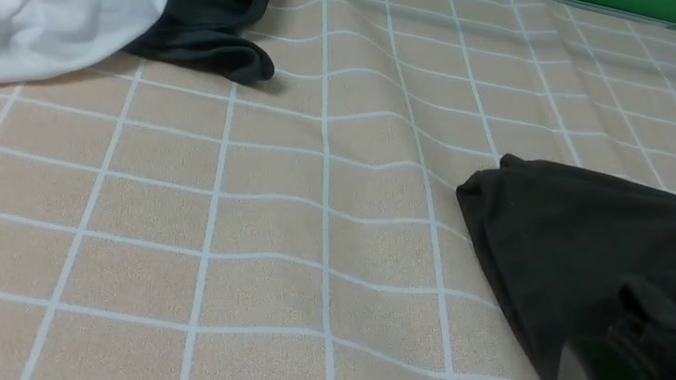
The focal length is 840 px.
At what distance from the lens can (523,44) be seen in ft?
1.835

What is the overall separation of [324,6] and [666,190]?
0.220 m

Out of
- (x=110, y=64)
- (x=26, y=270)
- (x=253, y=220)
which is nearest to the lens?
(x=26, y=270)

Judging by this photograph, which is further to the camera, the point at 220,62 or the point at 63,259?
the point at 220,62

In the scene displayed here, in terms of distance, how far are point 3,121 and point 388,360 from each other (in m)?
0.192

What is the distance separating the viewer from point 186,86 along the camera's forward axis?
415 mm

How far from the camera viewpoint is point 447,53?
0.523 metres

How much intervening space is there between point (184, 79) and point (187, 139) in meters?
0.053

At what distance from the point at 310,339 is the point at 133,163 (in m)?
0.115

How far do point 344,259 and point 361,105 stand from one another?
11.7 cm

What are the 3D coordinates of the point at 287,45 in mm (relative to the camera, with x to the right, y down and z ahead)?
(-29, -83, 479)

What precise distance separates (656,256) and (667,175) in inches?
3.85

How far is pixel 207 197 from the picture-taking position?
35.0 cm

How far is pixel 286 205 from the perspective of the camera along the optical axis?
359 mm

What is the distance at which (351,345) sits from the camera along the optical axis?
0.998 feet

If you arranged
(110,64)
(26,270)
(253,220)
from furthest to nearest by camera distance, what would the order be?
(110,64) > (253,220) > (26,270)

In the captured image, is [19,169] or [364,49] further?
[364,49]

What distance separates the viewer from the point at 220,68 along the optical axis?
431 mm

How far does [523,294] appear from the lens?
34.7 cm

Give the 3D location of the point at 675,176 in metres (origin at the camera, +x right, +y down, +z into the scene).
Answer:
(0.185, -0.008, 0.470)

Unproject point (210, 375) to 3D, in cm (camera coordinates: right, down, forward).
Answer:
(-4.2, 6.2, 27.7)

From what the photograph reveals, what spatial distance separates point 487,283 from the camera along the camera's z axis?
1.156 feet
